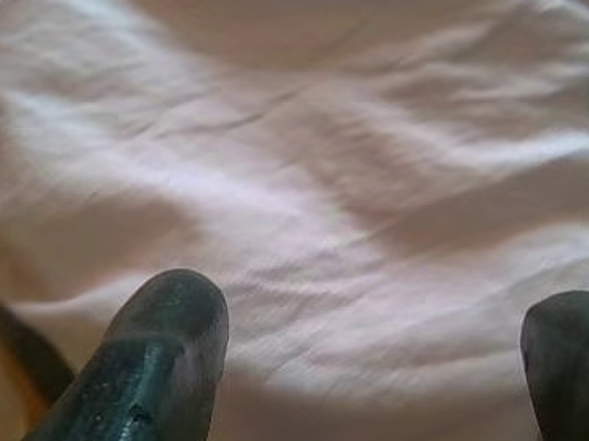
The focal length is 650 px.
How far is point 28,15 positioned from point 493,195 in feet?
0.470

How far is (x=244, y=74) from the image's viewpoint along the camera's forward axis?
19.3cm

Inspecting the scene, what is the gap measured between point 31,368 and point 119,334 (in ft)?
0.295

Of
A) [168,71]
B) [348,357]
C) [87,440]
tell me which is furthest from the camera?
[168,71]

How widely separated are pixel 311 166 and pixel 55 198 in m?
0.066

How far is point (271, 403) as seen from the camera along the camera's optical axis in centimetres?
14.5

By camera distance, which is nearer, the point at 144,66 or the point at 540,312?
the point at 540,312

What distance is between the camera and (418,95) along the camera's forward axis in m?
0.184

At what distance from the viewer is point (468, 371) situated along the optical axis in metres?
0.147

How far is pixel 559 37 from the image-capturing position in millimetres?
187

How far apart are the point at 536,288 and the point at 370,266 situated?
42 millimetres

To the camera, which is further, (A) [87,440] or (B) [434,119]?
(B) [434,119]

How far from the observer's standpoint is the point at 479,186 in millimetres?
170

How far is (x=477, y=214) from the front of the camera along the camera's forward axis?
0.548ft

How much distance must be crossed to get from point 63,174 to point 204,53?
0.185ft

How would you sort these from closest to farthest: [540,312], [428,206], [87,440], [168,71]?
1. [87,440]
2. [540,312]
3. [428,206]
4. [168,71]

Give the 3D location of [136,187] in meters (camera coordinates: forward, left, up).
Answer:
(0.168, 0.040, 0.008)

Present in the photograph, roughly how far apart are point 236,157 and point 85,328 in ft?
0.195

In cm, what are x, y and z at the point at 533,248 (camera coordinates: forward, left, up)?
(16.2, -6.1, -0.7)

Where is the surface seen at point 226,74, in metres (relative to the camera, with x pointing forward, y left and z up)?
(0.193, 0.020, 0.042)

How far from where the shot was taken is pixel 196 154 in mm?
177

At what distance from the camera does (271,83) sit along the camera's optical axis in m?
0.191

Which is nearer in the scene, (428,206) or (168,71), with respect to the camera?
(428,206)
